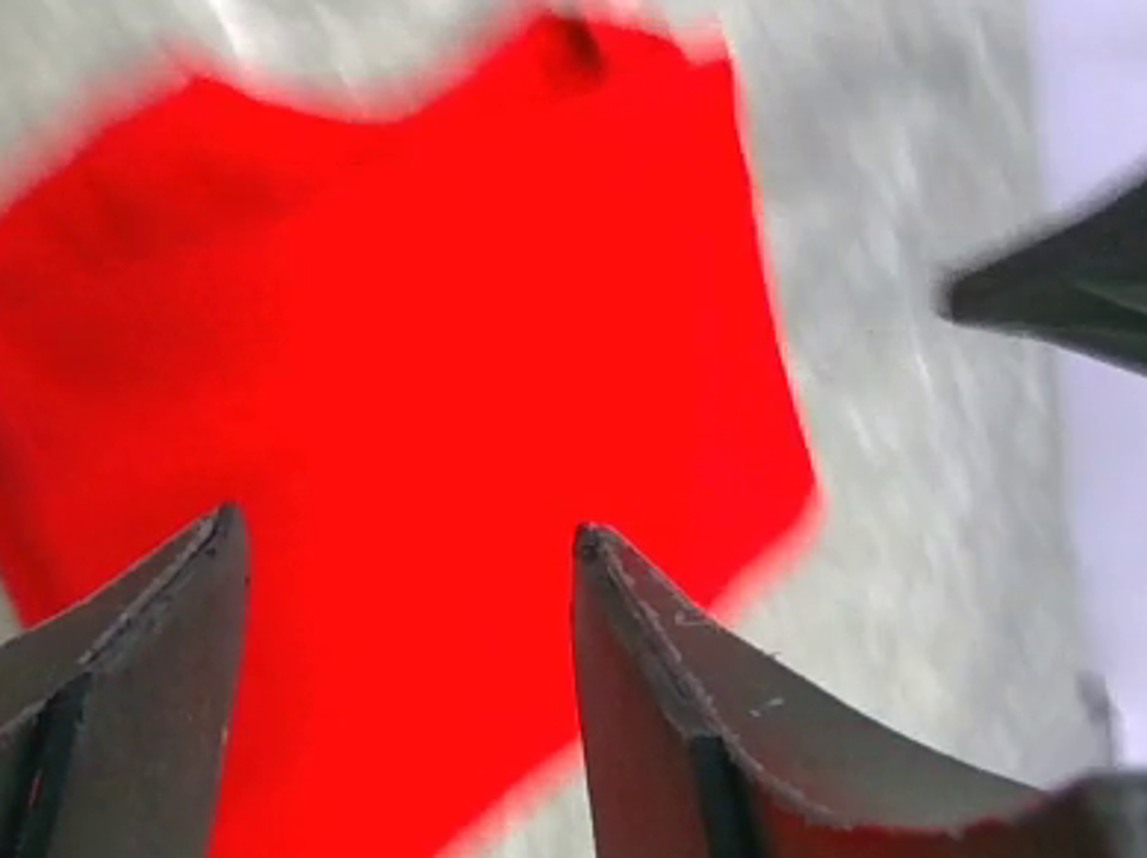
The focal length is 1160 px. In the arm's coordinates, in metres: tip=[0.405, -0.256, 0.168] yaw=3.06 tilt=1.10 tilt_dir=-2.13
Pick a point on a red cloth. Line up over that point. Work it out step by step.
Red cloth: pixel (440, 334)
Spot straight below the gripper: (31, 503)
Gap right in the image ≈ 0.119 m
Gap up in the image ≈ 0.045 m
Image right, in the arm's axes = (cos(yaw), sin(yaw)) = (cos(3.06), sin(3.06)) = (-0.997, 0.082)
Image up, in the arm's axes = (-sin(yaw), cos(yaw)) = (-0.082, -0.997)
Move = gap right × image right + gap up × image up = 0.119 × (-0.997, 0.082) + 0.045 × (-0.082, -0.997) = (-0.122, -0.035) m
Target = tip + move = (0.405, -0.256) + (-0.122, -0.035) = (0.283, -0.291) m
Distance to move = √((-0.122)² + (-0.035)²) = 0.127 m
Lined up already (within 0.02 m)? 0.127 ≥ 0.02, so no
